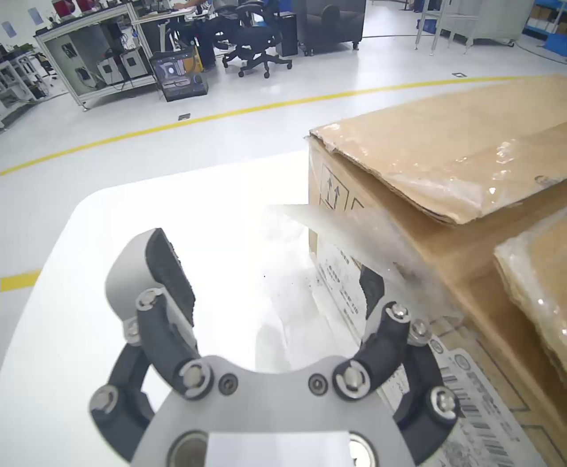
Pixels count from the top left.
Point (149, 289) appears at a camera distance of 0.08 metres.
Point (240, 113) appears at a camera distance of 1.95 metres.
Point (421, 344) appears at a camera distance of 0.08 metres.
Point (89, 91) appears at a camera distance of 2.44 metres.
Point (407, 79) appears at a camera distance of 2.10 metres.
Point (217, 254) appears at a camera distance of 0.29 metres.
A string stretched from point (280, 86) to point (149, 289) would measure 2.74 metres.
